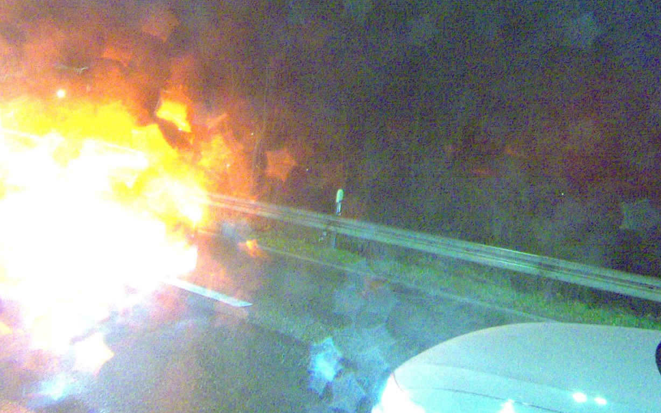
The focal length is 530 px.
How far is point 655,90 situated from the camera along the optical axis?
24.6 m

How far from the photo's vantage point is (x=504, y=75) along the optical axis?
1625cm

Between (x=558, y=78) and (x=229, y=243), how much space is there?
8.73 meters

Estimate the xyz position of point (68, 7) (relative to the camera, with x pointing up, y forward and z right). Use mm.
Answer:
(12376, 34700, -16799)

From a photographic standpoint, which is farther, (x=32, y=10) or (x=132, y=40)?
(x=132, y=40)

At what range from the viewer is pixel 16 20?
111ft

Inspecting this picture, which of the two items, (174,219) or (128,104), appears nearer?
(174,219)

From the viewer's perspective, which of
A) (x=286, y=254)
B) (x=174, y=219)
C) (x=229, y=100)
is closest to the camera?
(x=174, y=219)

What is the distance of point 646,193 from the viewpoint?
80.5 feet

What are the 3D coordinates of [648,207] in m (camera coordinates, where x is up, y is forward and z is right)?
(-0.06, 23.85, 14.81)

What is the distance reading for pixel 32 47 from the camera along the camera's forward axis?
34.5 m

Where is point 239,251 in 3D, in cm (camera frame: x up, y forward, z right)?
(-75, 965, -160)

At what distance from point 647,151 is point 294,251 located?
20169 millimetres

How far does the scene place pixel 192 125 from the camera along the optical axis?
21.2m

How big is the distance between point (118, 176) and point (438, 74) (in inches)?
515

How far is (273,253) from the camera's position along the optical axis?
396 inches

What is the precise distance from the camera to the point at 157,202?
5.00m

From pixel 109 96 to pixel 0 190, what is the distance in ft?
64.1

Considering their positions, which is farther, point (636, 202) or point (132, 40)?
point (132, 40)

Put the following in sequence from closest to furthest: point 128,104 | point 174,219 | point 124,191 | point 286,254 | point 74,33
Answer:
point 124,191
point 174,219
point 286,254
point 128,104
point 74,33

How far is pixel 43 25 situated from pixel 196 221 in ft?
110

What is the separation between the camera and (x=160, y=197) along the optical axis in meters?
4.94

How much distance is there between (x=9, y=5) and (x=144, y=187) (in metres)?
41.4
